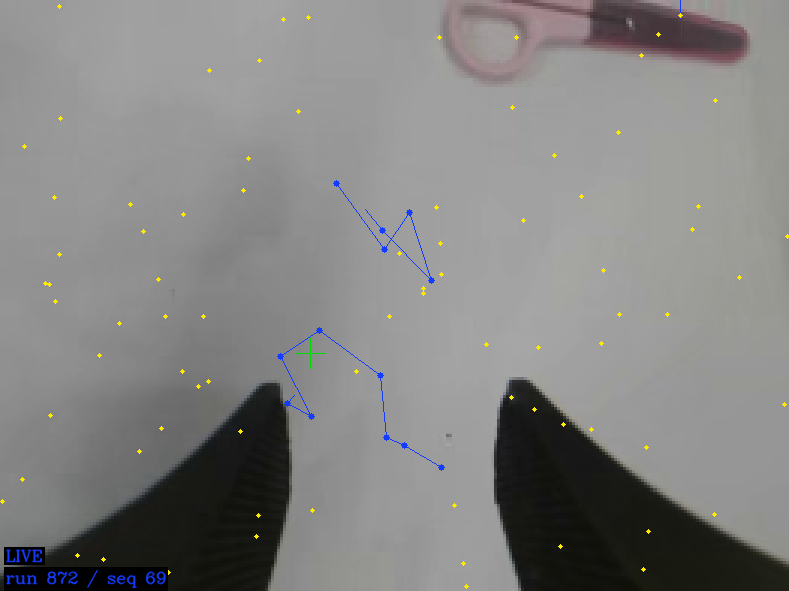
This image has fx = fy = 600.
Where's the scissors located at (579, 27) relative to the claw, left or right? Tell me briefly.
Relative to the gripper, the scissors located at (579, 27) is on the right.
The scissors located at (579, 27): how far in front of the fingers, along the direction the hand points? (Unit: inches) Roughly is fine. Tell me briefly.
The approach-axis offset between the TCP and the scissors located at (579, 27) is 5 inches.
